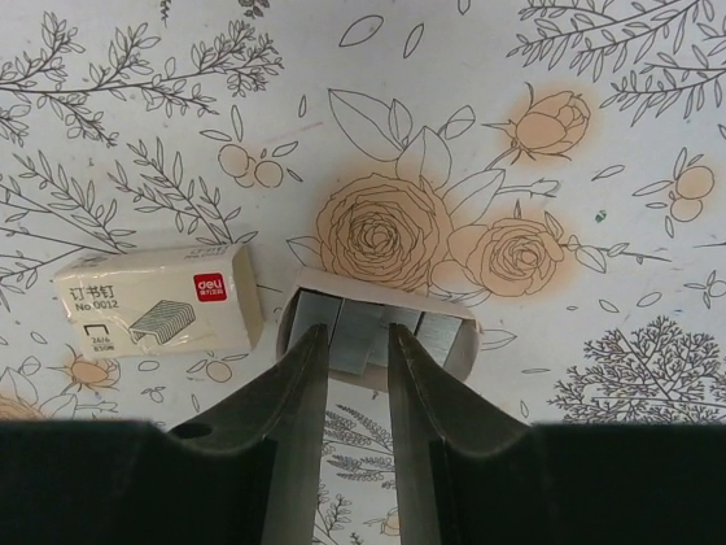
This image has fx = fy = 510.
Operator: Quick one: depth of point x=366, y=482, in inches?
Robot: 7.9 inches
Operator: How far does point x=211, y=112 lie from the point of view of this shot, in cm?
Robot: 13.9 centimetres
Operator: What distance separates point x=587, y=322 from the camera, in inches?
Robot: 6.4 inches
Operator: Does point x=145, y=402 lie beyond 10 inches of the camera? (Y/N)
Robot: N
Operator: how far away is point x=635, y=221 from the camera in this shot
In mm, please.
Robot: 146 millimetres
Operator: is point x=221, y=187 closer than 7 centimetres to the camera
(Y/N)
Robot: N
